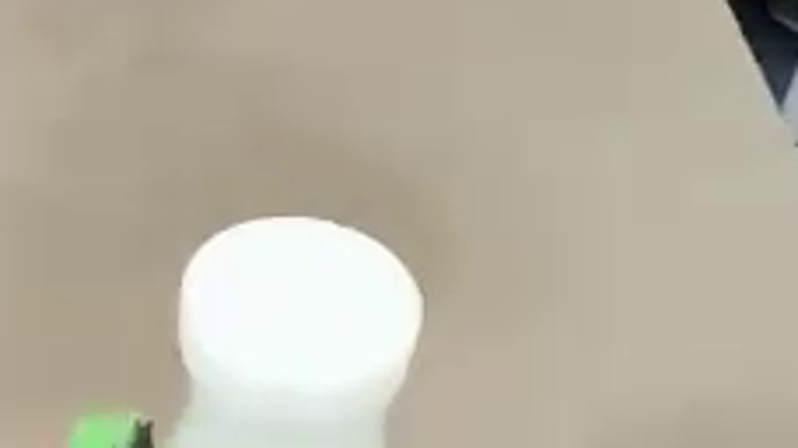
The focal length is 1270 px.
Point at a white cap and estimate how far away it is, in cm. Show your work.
Location: (295, 309)
Opposite edges: (180, 318), (421, 318)
Size in pixels = 421 - 180 = 241 px
Physical size ~ 5.1 cm
Distance = focal length * physical size / size in pixels = 1270 * 5.1 / 241 = 26.9 cm
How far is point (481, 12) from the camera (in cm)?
73.4
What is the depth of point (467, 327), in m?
0.514
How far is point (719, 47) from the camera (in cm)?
76.2
